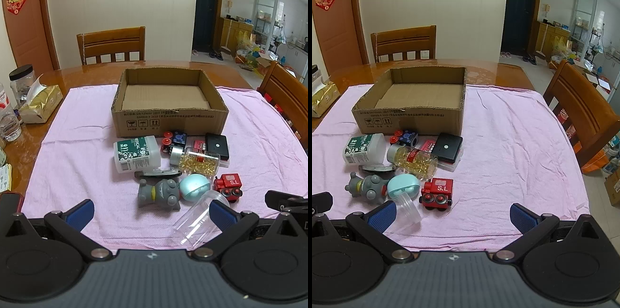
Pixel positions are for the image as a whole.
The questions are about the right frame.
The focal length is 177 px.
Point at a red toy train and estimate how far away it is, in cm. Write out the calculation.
Location: (438, 193)
Edges: (421, 193), (452, 195)
Size in the image = √((452 − 421)² + (195 − 193)²) = 31 px
Physical size ≈ 5.2 cm
Distance from the camera = focal length × physical size / size in the image = 177 × 5.2 / 31 = 29.7 cm
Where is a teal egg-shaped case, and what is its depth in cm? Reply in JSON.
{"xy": [403, 186], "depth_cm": 29.3}
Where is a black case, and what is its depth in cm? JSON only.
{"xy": [449, 147], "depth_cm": 35.2}
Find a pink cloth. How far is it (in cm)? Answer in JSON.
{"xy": [519, 154], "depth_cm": 36.4}
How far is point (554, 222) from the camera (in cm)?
7.8
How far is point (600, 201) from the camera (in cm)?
108.1
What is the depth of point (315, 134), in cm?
40.5
